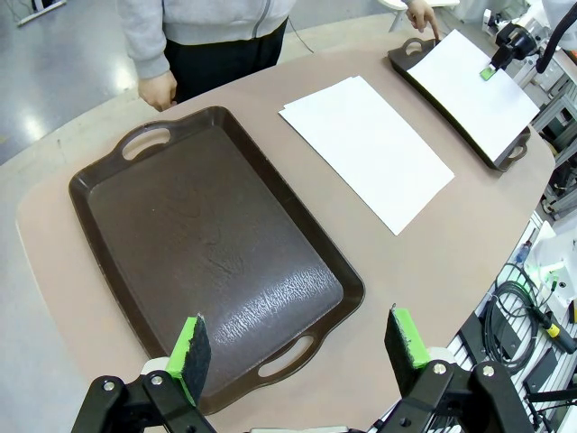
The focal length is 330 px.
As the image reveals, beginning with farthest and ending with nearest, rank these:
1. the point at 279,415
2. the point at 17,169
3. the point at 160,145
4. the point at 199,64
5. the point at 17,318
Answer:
the point at 17,169, the point at 17,318, the point at 199,64, the point at 160,145, the point at 279,415

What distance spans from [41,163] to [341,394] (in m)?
1.749

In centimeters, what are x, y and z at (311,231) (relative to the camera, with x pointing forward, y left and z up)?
(46.5, -3.6, -1.6)

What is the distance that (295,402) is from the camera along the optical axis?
38.3 cm

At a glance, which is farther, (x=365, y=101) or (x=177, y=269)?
(x=365, y=101)

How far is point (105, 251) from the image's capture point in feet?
1.329

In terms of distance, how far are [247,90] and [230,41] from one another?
0.174 m

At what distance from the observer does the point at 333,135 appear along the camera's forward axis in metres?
0.568

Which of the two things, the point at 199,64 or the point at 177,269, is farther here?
the point at 199,64

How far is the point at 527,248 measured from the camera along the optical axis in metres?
0.743

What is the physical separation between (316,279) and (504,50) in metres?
0.680

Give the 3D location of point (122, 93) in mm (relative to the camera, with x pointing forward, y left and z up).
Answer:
(1608, 941, 727)

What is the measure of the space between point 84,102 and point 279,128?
5.281 feet

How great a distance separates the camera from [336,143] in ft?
1.844

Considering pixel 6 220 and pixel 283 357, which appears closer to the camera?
pixel 283 357

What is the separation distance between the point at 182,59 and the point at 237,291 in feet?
1.799

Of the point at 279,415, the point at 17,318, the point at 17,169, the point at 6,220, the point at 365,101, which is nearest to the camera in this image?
the point at 279,415

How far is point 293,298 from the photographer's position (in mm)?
435

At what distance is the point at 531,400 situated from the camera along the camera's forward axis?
48.0 cm

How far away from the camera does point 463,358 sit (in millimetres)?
589

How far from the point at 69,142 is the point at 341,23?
214.5 cm

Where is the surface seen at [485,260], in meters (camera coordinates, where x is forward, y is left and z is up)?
(0.529, -0.372, -0.075)

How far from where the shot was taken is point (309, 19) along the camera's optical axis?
2188mm
